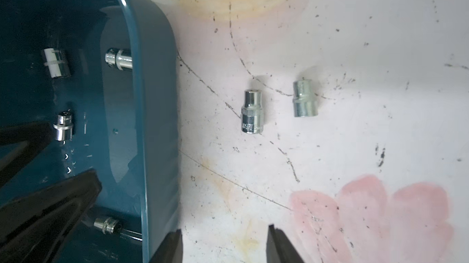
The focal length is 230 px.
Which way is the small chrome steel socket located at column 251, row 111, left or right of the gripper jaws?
Right

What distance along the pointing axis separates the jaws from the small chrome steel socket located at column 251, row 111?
8.5 cm

